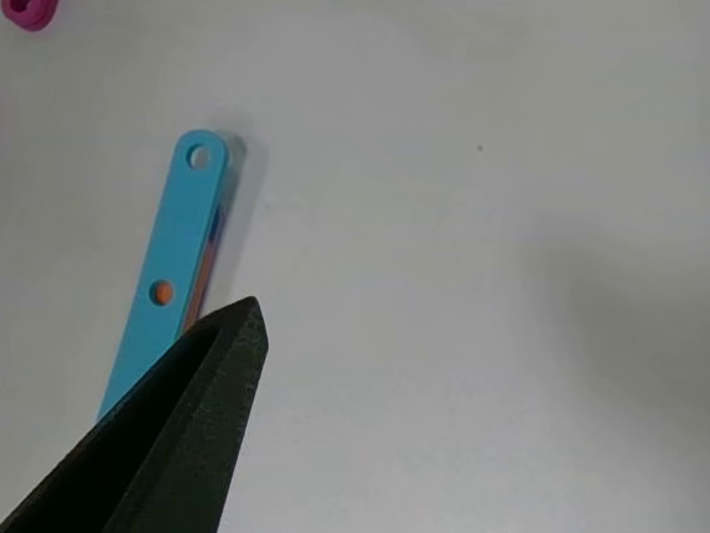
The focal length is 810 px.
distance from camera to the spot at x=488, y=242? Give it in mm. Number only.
276

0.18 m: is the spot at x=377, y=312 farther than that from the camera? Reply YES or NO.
YES

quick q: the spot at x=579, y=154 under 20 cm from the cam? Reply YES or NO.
NO

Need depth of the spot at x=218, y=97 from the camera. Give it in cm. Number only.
32.2

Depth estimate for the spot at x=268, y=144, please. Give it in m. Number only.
0.312

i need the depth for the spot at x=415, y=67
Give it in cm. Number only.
29.7

